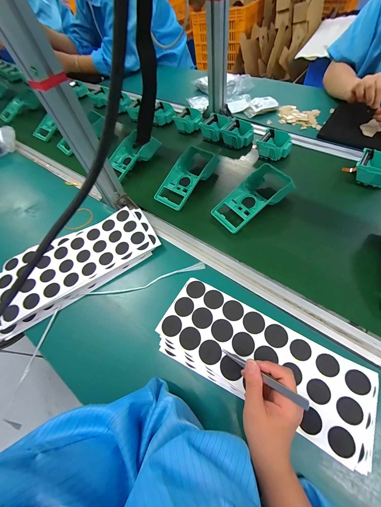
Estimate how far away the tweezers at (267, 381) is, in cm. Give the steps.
Opposite edges: (223, 350), (309, 407)
True span across the line of sight ≈ 13.3 cm
Span in pixels = sqrt((309 - 223)^2 + (407 - 350)^2) = 103 px
Focal length ≈ 210 px
Distance = focal length * true span / span in pixels = 210 * 13.3 / 103 = 27.1 cm
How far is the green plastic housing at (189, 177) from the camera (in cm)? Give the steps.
Opposite edges: (206, 150), (168, 207)
True span across the line of sight ≈ 17.1 cm
Span in pixels = sqrt((206 - 168)^2 + (207 - 150)^2) = 69 px
Distance = focal length * true span / span in pixels = 210 * 17.1 / 69 = 52.0 cm
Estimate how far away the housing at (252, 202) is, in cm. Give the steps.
Opposite edges: (222, 226), (283, 173)
True span across the line of sight ≈ 17.9 cm
Span in pixels = sqrt((283 - 222)^2 + (226 - 173)^2) = 81 px
Distance = focal length * true span / span in pixels = 210 * 17.9 / 81 = 46.4 cm
